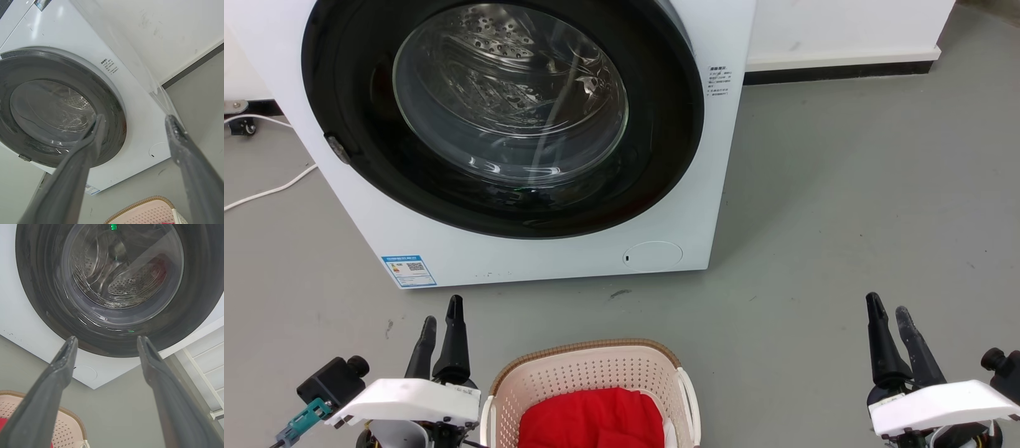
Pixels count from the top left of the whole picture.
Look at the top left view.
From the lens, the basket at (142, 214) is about 0.506 m away.
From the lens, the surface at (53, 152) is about 0.667 m away.
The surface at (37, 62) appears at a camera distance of 0.423 m.
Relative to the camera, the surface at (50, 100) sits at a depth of 0.581 m.
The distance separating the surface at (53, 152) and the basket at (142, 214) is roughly 0.412 m.
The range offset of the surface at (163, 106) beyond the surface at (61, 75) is 0.148 m.
